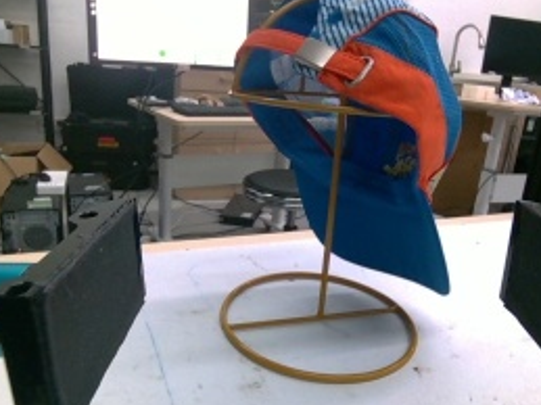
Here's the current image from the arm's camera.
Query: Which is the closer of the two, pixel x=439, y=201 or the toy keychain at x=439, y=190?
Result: There isn't a toy keychain in this view.
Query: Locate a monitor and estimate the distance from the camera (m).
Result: x=168, y=9, 1.646 m
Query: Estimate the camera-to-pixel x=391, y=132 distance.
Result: 0.360 m
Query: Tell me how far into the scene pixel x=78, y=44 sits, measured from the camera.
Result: 2.780 m
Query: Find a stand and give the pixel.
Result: x=320, y=312
